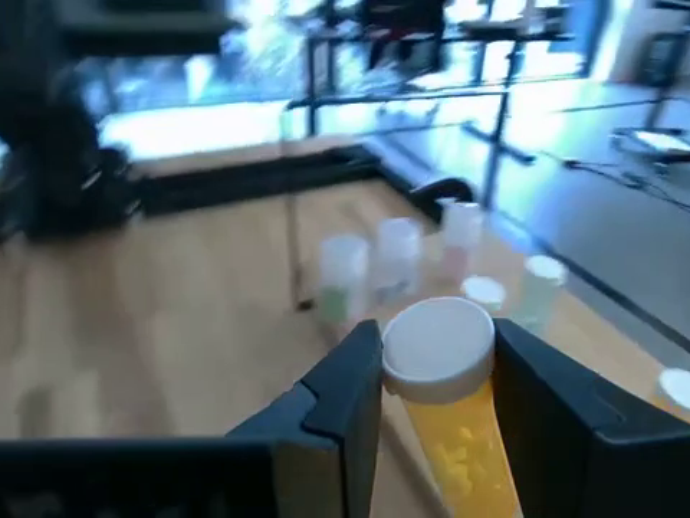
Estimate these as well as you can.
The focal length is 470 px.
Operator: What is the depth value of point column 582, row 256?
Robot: approx. 6.7 ft
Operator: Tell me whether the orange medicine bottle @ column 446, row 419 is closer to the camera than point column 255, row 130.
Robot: yes
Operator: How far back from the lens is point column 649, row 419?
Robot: approx. 0.2 ft
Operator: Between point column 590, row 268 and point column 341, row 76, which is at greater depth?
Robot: point column 341, row 76
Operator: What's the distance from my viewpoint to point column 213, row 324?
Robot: approx. 1.3 ft
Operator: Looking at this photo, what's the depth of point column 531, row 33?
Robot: approx. 8.0 ft
